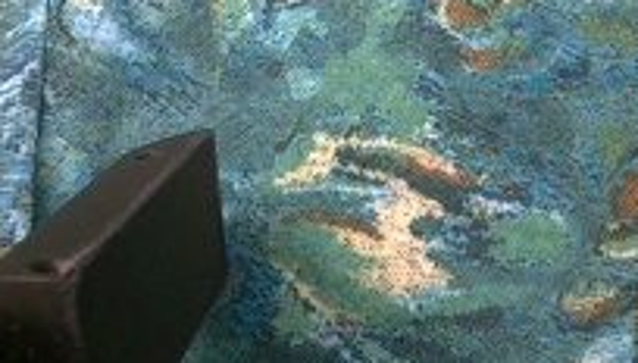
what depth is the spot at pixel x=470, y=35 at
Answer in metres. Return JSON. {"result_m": 0.111}
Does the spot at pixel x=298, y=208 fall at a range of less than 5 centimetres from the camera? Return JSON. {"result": false}
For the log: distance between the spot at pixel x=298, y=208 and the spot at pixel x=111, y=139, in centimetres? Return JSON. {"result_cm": 3.3}
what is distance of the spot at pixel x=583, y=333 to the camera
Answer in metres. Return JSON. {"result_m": 0.095}
